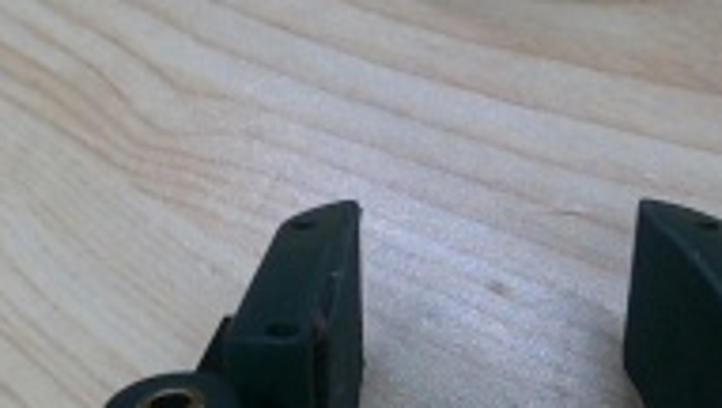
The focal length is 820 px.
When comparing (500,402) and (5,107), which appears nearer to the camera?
(500,402)

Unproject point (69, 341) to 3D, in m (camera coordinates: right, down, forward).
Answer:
(-0.040, 0.019, 0.116)

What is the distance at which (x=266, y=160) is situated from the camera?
130 mm

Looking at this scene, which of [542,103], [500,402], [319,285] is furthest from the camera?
[542,103]

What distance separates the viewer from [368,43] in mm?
141

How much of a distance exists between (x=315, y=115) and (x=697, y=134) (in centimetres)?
6.0

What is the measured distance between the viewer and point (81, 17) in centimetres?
15.2

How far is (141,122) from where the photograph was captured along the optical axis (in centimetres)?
13.7

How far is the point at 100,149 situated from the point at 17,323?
0.101ft

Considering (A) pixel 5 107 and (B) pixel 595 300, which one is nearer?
(B) pixel 595 300

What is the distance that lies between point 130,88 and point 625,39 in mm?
83

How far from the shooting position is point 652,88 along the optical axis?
130mm

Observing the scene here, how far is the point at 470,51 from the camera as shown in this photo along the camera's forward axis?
0.452 ft

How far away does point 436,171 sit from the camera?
12.5 cm

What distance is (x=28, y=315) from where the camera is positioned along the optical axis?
0.120 m

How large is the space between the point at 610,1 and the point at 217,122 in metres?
0.070

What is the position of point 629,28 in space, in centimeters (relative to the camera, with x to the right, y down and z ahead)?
(4.6, -3.0, 13.7)

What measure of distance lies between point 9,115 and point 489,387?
3.57 inches

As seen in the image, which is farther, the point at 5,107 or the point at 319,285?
the point at 5,107

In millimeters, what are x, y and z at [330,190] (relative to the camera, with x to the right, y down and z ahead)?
(-4, -2, 126)

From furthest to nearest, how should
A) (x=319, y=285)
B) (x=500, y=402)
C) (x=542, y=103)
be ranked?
(x=542, y=103)
(x=500, y=402)
(x=319, y=285)

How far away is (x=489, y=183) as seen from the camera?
123 mm
